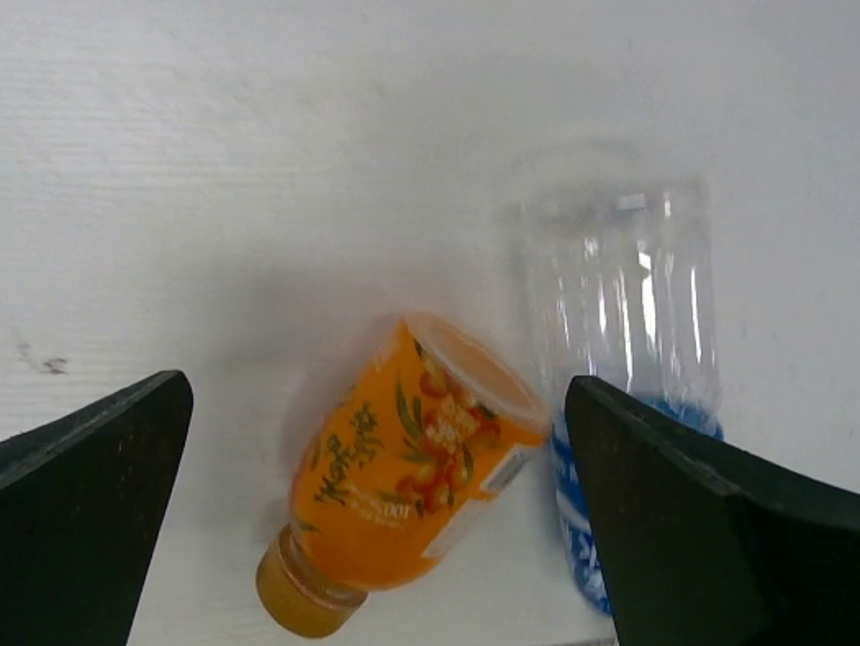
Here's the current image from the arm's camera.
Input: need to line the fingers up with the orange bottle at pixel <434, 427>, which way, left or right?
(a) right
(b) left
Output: a
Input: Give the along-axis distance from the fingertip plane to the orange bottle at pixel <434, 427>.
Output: 13 mm
